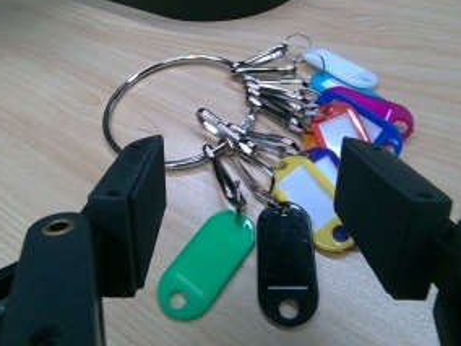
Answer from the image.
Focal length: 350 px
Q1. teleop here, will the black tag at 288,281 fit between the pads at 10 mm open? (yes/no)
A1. No

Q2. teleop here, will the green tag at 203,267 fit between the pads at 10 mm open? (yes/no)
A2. No

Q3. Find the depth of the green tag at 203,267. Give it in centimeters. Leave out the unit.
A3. 13.3

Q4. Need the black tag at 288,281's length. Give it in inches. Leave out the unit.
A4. 1.8

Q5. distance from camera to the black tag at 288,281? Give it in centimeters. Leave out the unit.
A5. 12.6

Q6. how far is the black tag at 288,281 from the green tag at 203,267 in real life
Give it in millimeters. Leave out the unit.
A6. 31

